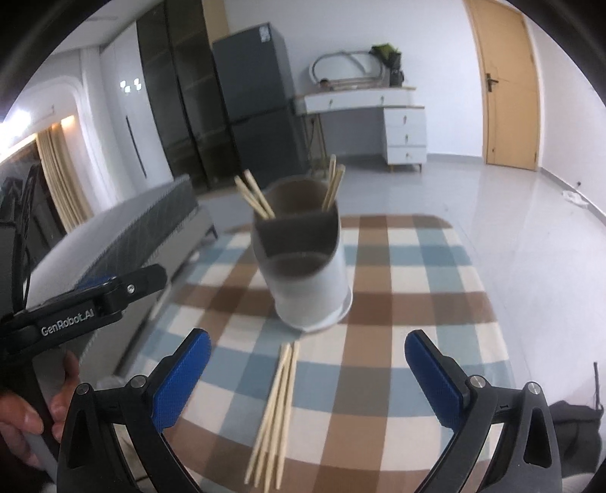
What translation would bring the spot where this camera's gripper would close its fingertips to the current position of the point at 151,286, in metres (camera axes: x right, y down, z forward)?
(-0.107, -0.021, 0.002)

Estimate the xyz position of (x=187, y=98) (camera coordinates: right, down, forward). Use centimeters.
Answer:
(-104.4, -142.0, 142.9)

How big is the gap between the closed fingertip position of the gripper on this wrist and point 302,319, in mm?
171

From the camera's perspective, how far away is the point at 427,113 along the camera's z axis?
65.68 inches

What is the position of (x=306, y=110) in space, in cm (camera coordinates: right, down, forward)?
(-1.6, -111.6, 145.0)

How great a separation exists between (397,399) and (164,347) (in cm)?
36.5

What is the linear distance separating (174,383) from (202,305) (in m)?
0.36

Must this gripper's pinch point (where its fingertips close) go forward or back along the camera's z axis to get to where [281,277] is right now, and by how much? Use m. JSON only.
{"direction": "forward", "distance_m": 0.133}

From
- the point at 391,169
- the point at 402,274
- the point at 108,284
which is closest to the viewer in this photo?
the point at 108,284

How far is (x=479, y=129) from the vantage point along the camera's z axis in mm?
1616

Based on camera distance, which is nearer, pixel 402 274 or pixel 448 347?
pixel 448 347

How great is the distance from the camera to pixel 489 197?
123.3 cm

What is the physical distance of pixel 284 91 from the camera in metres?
1.33

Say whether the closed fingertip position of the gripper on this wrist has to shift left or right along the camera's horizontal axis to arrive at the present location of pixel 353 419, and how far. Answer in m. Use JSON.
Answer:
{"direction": "right", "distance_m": 0.048}

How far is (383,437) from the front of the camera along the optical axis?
185 mm

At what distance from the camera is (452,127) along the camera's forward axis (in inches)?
66.68

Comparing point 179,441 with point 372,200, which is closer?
point 179,441

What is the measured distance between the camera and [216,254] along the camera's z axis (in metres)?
0.53

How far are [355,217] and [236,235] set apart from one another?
30.0 centimetres

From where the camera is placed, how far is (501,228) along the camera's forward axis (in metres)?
0.95

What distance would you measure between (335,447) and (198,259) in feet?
3.96

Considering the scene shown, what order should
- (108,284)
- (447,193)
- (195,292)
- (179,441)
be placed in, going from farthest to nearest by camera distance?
(447,193), (195,292), (179,441), (108,284)

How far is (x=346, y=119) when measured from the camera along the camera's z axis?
1871 millimetres

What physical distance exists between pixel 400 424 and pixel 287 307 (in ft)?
0.65

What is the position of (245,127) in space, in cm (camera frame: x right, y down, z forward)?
(-48.3, -104.2, 152.4)

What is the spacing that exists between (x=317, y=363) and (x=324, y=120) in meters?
2.20

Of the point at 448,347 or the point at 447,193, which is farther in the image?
the point at 447,193
